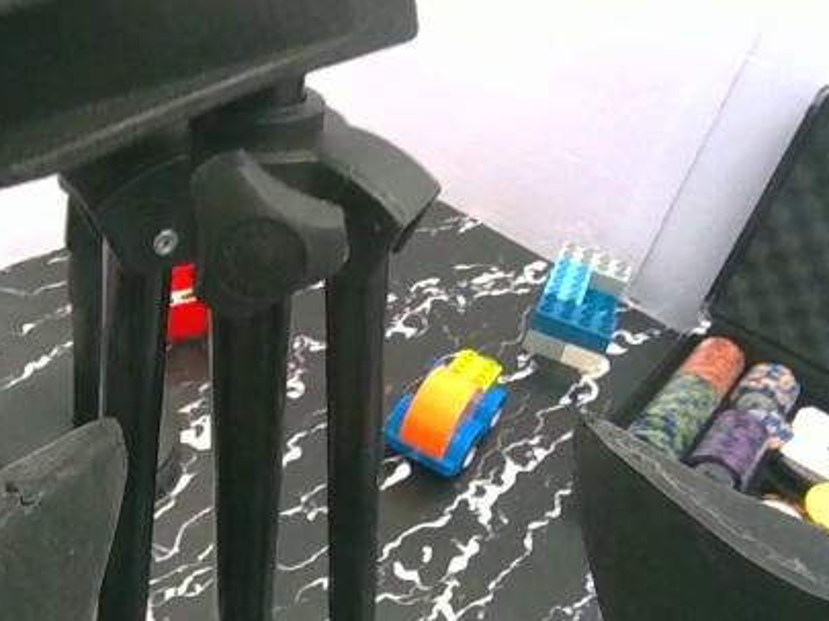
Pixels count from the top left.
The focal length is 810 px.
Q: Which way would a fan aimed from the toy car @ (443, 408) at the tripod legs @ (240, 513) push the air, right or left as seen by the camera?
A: left
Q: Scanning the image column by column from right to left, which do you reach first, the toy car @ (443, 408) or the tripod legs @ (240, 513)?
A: the toy car
